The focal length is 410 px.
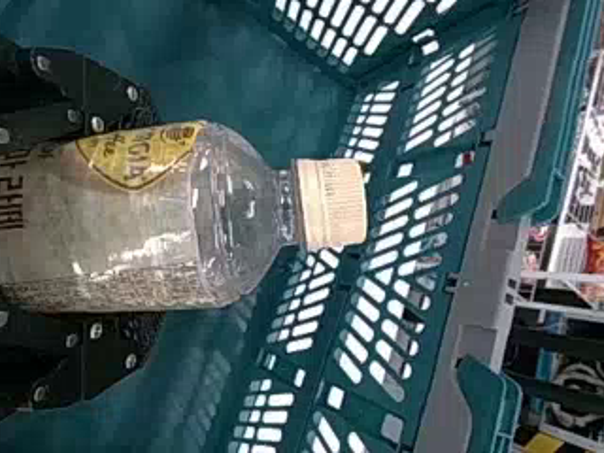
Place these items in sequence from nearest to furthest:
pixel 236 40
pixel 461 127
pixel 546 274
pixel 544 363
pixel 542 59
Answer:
pixel 542 59 → pixel 461 127 → pixel 236 40 → pixel 546 274 → pixel 544 363

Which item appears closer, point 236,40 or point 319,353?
point 319,353

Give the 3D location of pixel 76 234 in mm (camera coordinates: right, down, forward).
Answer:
(-74, 3, 136)

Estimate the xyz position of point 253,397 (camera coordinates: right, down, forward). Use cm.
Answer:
(-4.1, 14.6, 35.2)

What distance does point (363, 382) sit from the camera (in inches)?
10.07

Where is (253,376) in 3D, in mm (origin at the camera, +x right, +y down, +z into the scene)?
(-42, 134, 366)

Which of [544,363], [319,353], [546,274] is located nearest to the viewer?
[319,353]

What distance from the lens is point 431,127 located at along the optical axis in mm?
300

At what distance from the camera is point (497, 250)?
0.21m

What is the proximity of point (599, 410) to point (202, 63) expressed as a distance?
4.622ft

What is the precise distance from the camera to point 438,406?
203 mm

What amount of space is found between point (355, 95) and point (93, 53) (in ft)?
0.82

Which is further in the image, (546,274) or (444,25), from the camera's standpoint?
(546,274)

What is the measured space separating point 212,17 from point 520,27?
25.8cm

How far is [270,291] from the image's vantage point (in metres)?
0.39

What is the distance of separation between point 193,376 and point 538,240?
118.4 cm

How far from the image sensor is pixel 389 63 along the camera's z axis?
0.39 metres

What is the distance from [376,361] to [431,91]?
0.693 feet

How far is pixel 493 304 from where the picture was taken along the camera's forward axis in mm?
203

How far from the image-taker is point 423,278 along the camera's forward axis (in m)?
0.25

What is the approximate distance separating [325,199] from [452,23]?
0.851ft

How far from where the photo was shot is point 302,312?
0.34 meters

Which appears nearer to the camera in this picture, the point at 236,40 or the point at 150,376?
the point at 150,376
